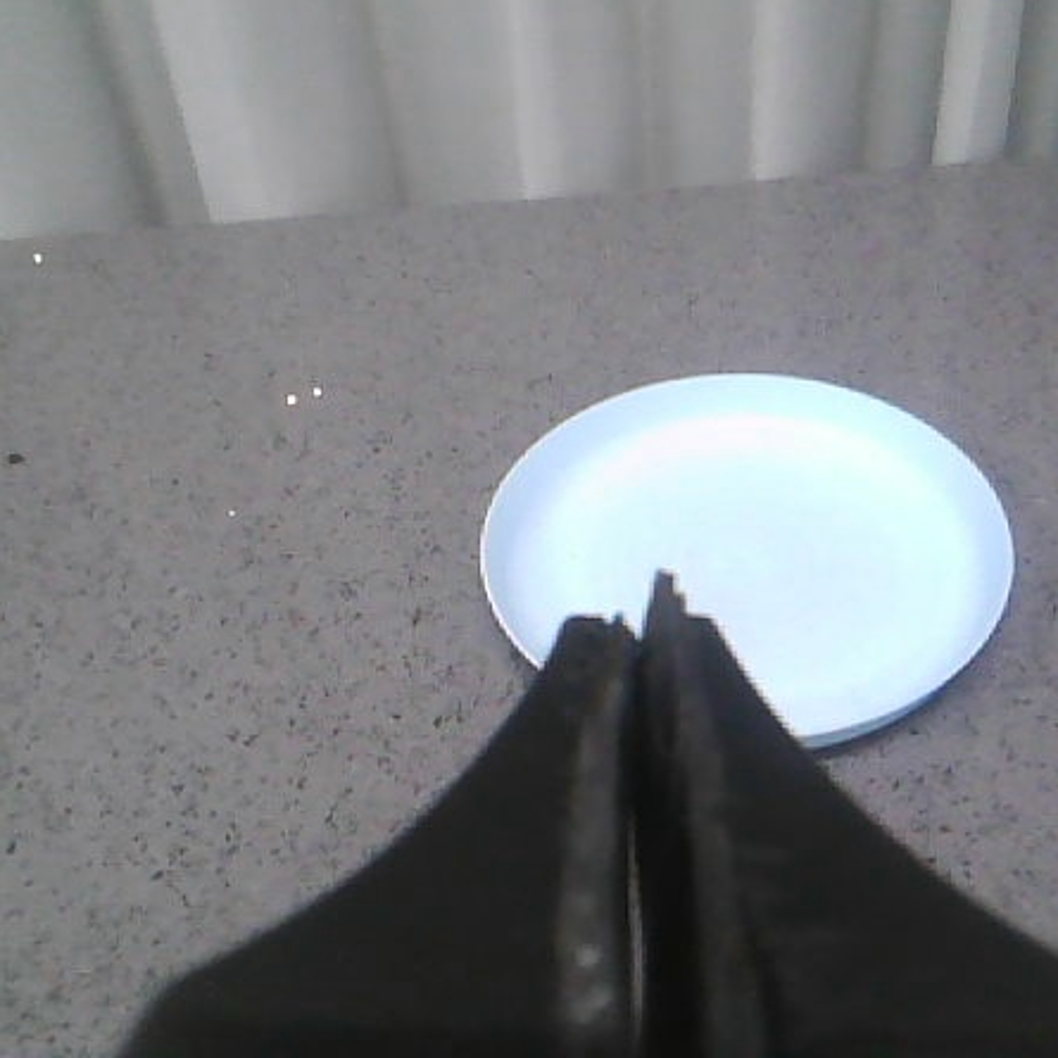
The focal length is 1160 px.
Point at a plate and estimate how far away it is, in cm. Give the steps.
Position in the image: (819, 521)
Opposite edges: (509, 472), (999, 617)
Apparent size = √((999 - 509)² + (617 - 472)²) = 511 px
Real size ≈ 18.4 cm
Distance from the camera = focal length × real size / apparent size = 1160 × 18.4 / 511 = 41.8 cm
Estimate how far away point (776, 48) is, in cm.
64.2
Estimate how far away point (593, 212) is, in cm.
65.2
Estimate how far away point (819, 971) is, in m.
0.063
